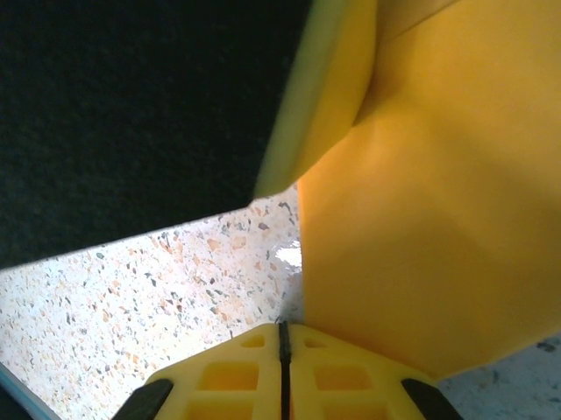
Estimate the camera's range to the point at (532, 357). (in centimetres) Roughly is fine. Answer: The camera is separated from the point at (532, 357) by 6 centimetres.
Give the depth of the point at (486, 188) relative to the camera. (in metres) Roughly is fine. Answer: In this image, the depth of the point at (486, 188) is roughly 0.06 metres.
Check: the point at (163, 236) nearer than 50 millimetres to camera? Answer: No
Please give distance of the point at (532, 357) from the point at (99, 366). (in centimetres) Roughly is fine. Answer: The distance from the point at (532, 357) to the point at (99, 366) is 16 centimetres.
